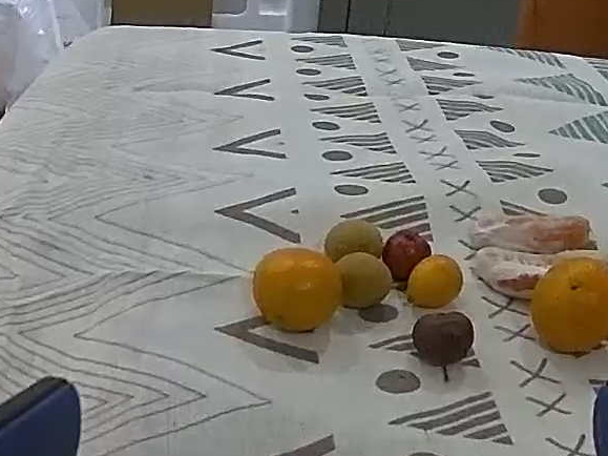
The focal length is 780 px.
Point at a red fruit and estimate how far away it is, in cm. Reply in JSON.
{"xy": [403, 248], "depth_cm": 37.3}
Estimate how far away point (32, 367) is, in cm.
29.6
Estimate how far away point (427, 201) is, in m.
0.429
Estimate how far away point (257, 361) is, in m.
0.316
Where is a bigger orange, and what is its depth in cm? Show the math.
Position in the image: (572, 305)
Edges: (576, 257), (576, 353)
Span in pixels = 353 − 257 = 96 px
Actual span ≈ 4.3 cm
Distance = focal length × actual span ÷ span in pixels = 780 × 4.3 ÷ 96 = 34.9 cm
